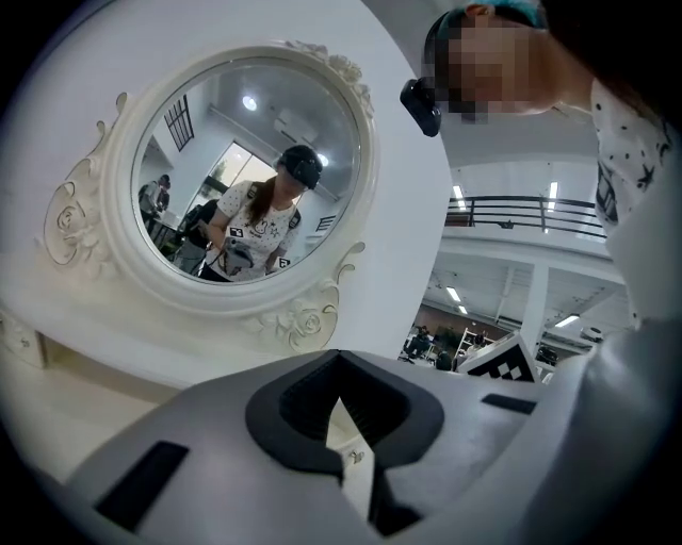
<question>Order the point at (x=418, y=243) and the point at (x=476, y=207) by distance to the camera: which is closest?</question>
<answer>the point at (x=418, y=243)</answer>
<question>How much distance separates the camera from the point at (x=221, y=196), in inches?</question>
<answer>9.2 in</answer>
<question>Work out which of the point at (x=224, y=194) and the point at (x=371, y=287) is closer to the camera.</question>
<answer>the point at (x=224, y=194)</answer>
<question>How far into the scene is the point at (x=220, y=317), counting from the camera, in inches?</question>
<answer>9.1 in</answer>
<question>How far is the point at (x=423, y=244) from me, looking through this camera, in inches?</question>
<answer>27.0 in</answer>
